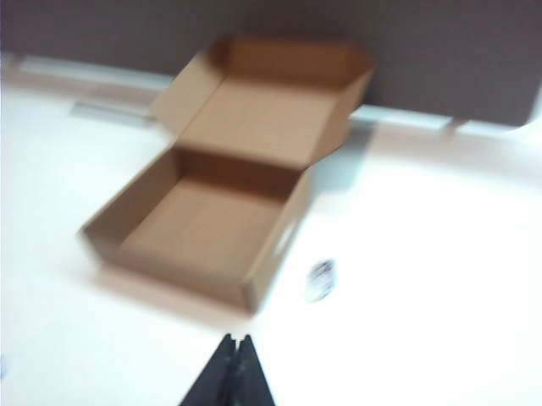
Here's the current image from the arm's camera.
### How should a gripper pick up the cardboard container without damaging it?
Grip one of its side walls gently, so the thin cardboard isn't crushed.

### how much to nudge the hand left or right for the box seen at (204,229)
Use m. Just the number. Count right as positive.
-0.088

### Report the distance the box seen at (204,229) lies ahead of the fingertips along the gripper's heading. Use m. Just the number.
0.333

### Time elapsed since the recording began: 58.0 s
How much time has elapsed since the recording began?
58.0 s

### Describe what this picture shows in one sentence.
A blurry view of an empty brown cardboard box with its lid raised on a white surface, with a small silvery-grey item beside it and a dark gripper tip at the bottom edge.

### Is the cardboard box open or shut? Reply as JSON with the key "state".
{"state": "open"}

